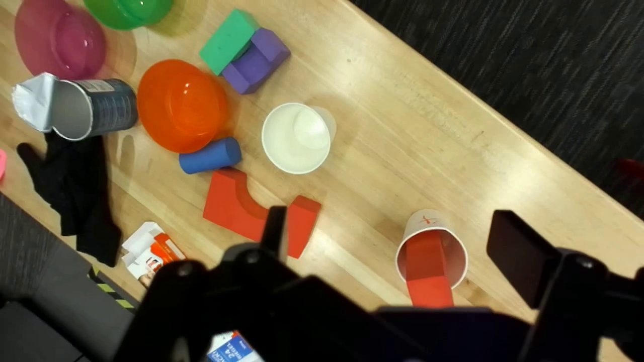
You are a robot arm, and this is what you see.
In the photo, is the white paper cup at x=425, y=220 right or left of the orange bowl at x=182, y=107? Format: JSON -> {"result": "right"}
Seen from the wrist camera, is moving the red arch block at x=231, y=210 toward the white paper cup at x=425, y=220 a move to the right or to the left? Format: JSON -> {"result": "right"}
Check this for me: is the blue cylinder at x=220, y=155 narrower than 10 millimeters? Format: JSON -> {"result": false}
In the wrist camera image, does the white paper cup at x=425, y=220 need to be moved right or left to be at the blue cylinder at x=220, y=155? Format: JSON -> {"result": "left"}
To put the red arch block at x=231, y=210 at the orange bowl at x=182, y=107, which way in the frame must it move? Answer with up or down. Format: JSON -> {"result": "up"}
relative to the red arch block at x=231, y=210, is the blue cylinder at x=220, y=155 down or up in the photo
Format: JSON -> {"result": "up"}
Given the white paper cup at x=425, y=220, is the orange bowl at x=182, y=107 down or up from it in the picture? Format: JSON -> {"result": "up"}
